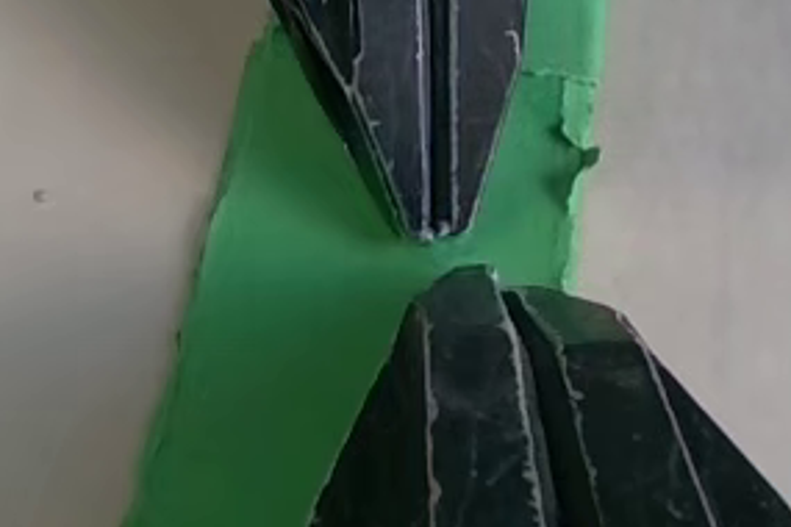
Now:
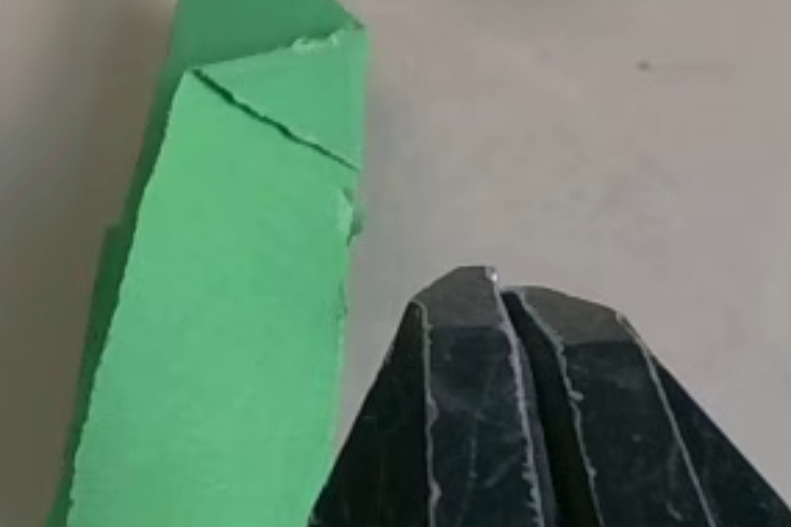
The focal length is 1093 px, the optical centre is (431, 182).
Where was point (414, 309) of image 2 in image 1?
on the gripper
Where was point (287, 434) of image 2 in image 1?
hidden
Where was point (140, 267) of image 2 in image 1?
moved
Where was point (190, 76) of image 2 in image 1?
moved
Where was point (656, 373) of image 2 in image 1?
on the gripper
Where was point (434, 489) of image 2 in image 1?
on the gripper
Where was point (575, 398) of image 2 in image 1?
on the gripper
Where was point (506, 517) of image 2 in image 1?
on the gripper
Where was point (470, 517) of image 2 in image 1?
on the gripper
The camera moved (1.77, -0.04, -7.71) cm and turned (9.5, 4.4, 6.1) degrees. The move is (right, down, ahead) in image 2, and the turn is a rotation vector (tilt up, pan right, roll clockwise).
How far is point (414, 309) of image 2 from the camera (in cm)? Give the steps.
Same point in image 1: it moves with the camera, so can't triangulate
Depth ≈ 8.2 cm
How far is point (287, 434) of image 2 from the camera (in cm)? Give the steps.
Same point in image 1: hidden, so can't triangulate
Depth ≈ 15.1 cm
